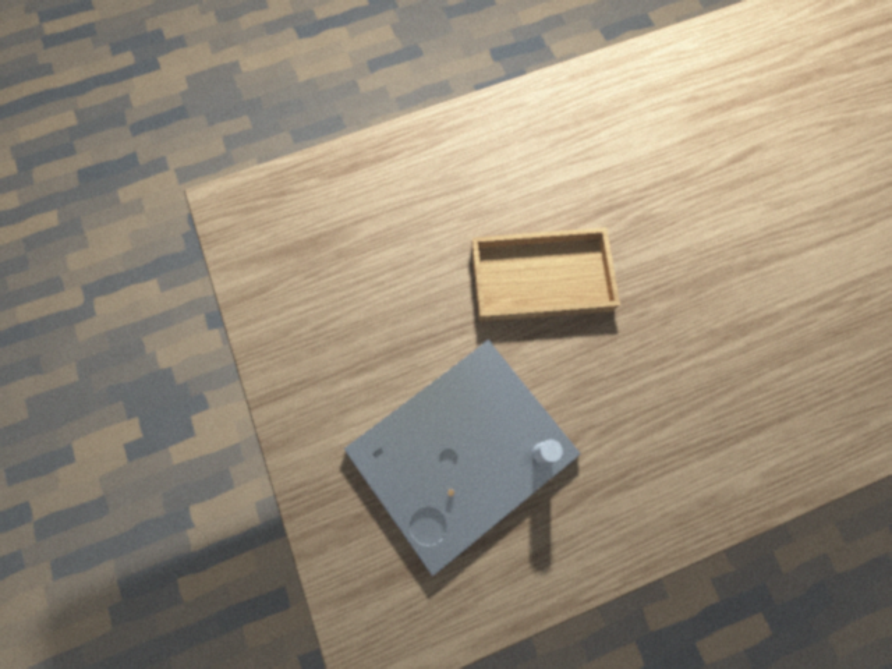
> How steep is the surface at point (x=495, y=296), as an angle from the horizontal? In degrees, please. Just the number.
0
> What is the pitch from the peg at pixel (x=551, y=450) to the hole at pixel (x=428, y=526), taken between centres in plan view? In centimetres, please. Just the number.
12.6
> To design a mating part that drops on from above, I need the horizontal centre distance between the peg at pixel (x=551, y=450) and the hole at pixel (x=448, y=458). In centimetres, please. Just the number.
8.9
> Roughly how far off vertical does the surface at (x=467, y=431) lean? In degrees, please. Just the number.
90
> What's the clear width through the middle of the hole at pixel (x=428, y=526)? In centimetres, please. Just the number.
3.4
